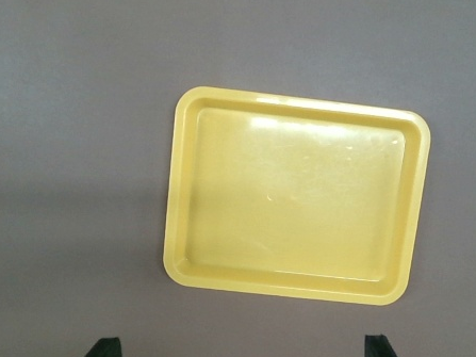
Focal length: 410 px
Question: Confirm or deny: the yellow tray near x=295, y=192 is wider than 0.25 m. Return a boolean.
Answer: true

